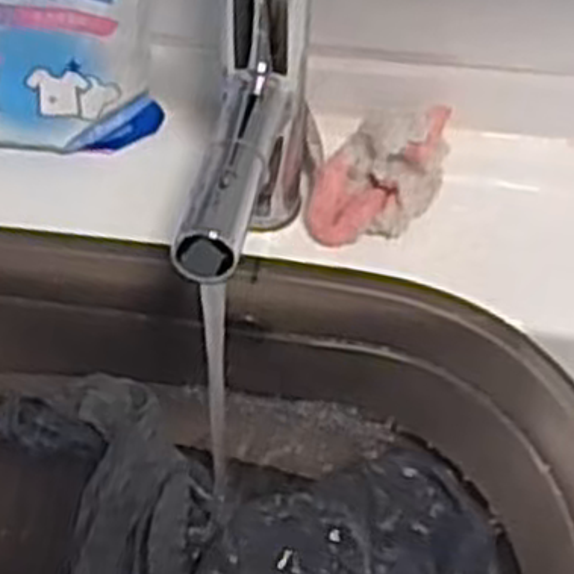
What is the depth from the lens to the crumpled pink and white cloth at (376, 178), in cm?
64.9
